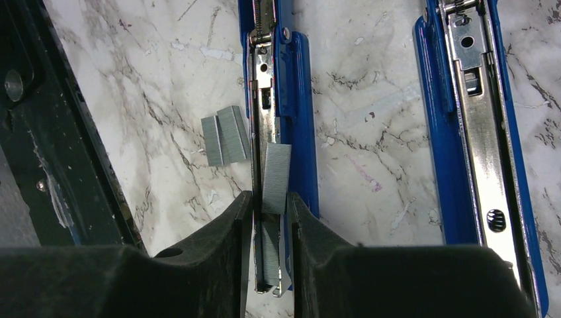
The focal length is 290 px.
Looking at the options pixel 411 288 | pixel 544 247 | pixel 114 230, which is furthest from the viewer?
pixel 114 230

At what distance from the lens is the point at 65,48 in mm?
252

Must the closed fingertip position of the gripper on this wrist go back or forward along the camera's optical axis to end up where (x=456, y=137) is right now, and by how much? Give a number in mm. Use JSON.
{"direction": "back", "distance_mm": 26}

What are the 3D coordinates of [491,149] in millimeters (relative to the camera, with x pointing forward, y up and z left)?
(111, 4, -82)

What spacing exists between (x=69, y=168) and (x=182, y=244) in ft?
0.853

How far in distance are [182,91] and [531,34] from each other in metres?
0.196

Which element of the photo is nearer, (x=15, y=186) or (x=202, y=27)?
(x=202, y=27)

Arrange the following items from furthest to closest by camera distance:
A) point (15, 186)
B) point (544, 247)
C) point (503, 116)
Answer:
point (15, 186) > point (544, 247) > point (503, 116)

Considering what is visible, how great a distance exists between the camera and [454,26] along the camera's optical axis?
111mm

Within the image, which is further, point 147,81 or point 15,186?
point 15,186

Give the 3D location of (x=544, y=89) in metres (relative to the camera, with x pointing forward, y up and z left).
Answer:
(0.122, 0.031, -0.113)

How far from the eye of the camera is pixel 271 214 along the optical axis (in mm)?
150

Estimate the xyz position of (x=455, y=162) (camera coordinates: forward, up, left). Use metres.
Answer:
(0.130, -0.001, -0.079)

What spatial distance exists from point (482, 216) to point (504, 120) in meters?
0.038

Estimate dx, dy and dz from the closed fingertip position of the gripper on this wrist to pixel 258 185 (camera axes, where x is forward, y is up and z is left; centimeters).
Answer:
(0.2, 0.6, 0.7)

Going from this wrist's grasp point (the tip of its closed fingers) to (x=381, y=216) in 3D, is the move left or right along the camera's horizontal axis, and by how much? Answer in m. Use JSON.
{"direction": "right", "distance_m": 0.060}

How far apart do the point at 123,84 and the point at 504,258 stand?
0.264 m

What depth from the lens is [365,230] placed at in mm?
162

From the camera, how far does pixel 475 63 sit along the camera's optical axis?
0.360 feet

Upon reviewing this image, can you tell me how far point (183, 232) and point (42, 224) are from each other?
19.1 cm

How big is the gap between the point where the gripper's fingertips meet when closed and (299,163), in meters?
0.026

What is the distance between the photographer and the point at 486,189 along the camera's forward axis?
0.371 ft

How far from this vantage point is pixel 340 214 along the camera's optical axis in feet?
0.546

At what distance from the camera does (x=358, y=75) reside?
153 millimetres

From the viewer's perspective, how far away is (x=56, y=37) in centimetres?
25.9
